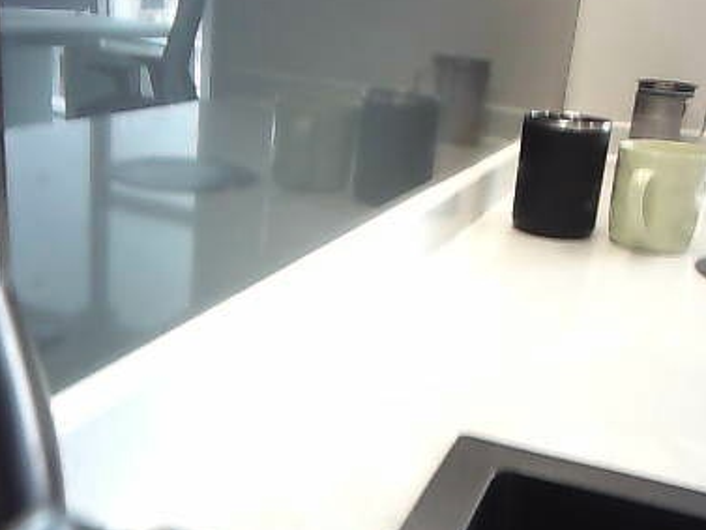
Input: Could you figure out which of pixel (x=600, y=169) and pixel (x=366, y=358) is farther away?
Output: The farther one is pixel (x=600, y=169).
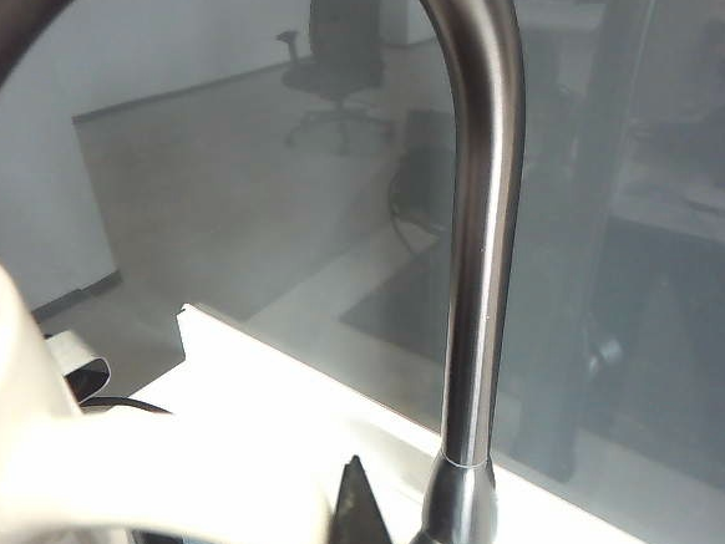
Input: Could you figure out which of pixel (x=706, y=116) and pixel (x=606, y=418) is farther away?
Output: The farther one is pixel (x=606, y=418).
